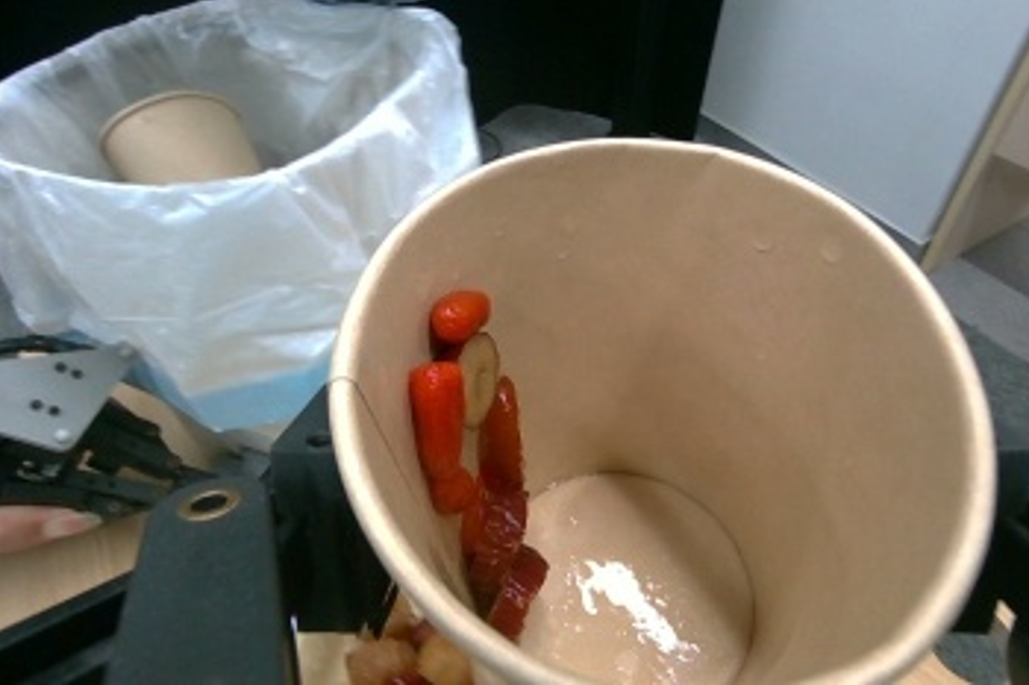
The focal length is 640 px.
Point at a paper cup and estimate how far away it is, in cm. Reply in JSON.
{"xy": [757, 424], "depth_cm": 12.7}
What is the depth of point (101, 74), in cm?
34.2
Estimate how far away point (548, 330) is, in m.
0.131
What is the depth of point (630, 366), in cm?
14.4
